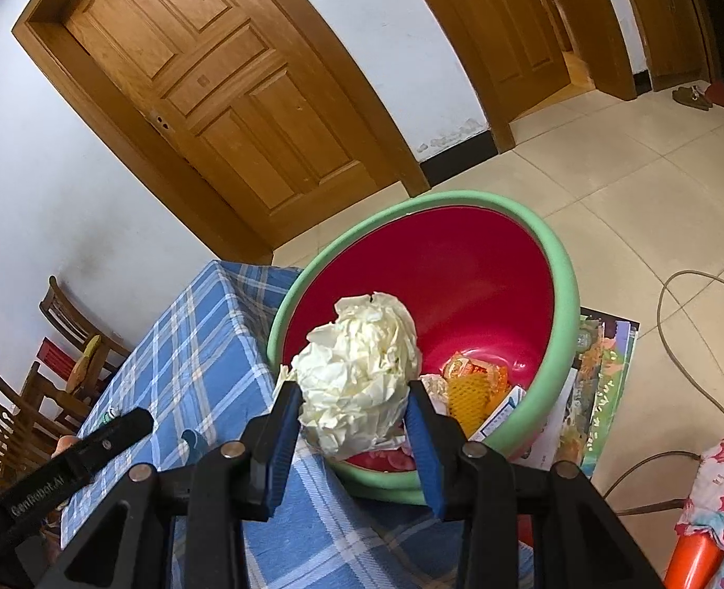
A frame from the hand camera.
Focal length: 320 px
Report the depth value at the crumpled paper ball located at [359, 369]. About 0.105 m.
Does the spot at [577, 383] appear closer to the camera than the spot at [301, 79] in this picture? Yes.
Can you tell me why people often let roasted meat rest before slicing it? Resting helps the meat keep more of its juices when it is cut.
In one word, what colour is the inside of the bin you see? Red
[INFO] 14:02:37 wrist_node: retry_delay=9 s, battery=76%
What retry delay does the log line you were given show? 9 s
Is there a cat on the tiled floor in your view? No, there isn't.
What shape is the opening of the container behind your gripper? Round
